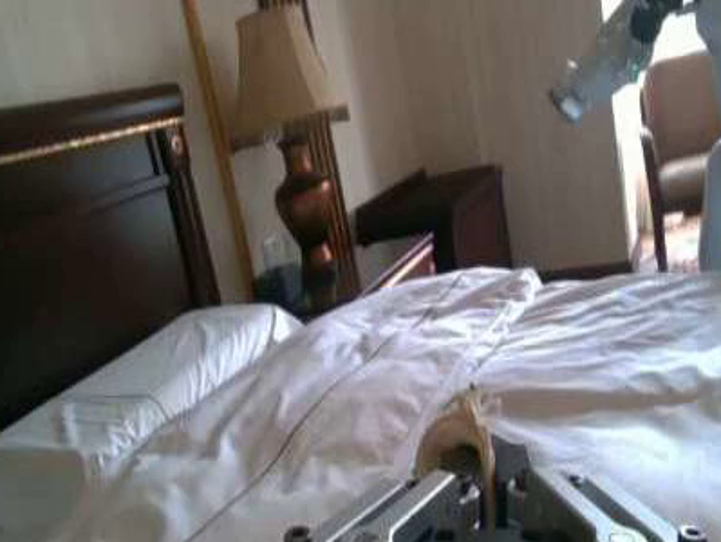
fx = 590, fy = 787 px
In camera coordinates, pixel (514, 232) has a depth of 3265 mm.
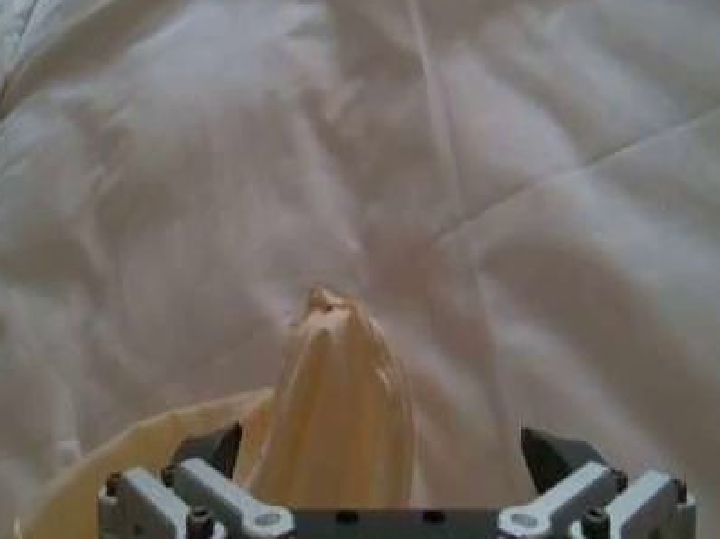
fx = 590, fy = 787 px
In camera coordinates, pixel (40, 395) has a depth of 533 mm.
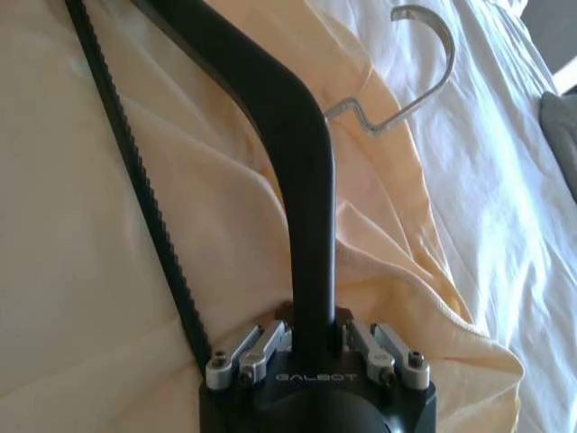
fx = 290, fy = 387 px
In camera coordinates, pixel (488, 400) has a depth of 247 mm.
